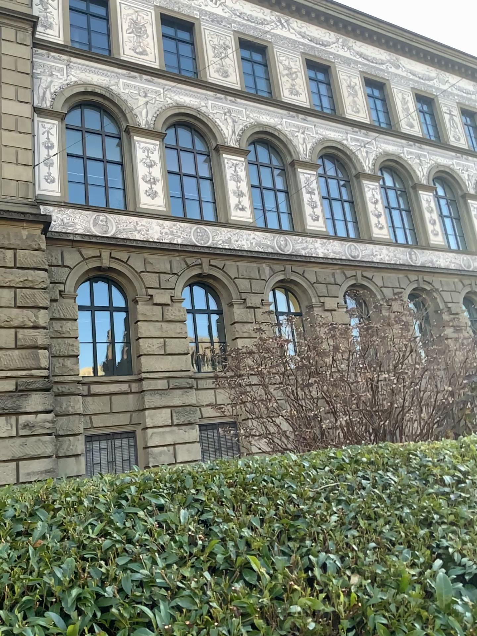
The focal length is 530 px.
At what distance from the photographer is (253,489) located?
1925 mm

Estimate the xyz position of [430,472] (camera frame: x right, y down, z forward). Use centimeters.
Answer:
(80, 67, 219)

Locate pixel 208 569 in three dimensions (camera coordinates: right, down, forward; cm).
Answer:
(-8, 70, 143)

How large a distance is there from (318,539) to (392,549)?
22cm

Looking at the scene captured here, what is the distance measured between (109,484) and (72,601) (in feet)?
2.04

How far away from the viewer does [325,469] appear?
7.16ft

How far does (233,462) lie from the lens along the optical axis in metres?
2.27

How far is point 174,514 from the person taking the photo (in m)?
1.68

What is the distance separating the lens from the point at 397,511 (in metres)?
1.84

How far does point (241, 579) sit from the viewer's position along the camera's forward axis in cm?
142

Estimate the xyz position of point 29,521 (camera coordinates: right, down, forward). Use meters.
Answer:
(-0.60, 0.61, 1.53)

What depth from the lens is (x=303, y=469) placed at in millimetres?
2174

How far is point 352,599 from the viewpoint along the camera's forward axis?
1374mm

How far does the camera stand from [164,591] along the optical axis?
131 cm
